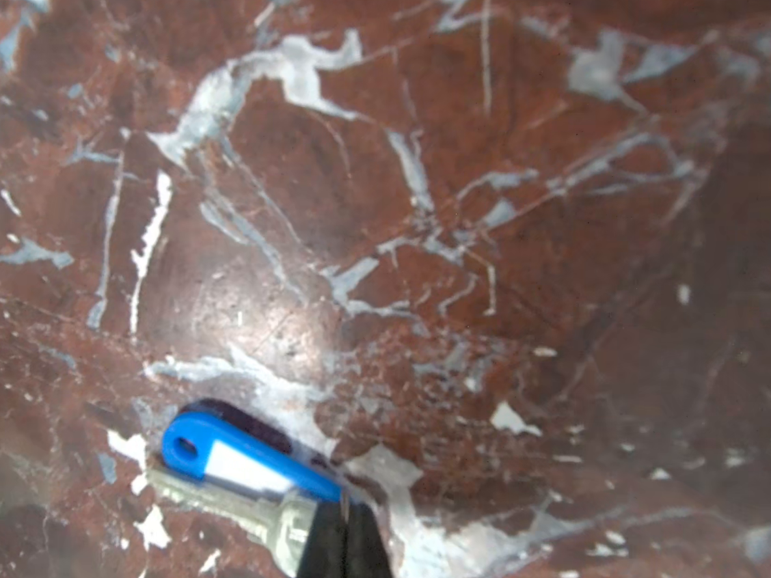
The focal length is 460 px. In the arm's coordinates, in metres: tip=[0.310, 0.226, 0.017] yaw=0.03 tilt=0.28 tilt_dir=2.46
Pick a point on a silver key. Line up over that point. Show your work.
Silver key: pixel (275, 523)
Where the gripper would land: (351, 491)
Offset right in the image ≈ -0.016 m
Offset up in the image ≈ -0.006 m
Image right, in the arm's axes = (cos(yaw), sin(yaw)) = (cos(0.03), sin(0.03)) = (1.000, 0.030)
Image up, in the arm's axes = (-sin(yaw), cos(yaw)) = (-0.030, 1.000)
Move = offset right × image right + offset up × image up = -0.016 × (1.000, 0.030) + (-0.006) × (-0.030, 1.000) = (-0.016, -0.006) m
New position = tip + move = (0.310, 0.226) + (-0.016, -0.006) = (0.294, 0.220) m
Length of the move = √((-0.016)² + (-0.006)²) = 0.017 m
Lined up before moving (within 0.02 m)? 0.017 < 0.02, so yes
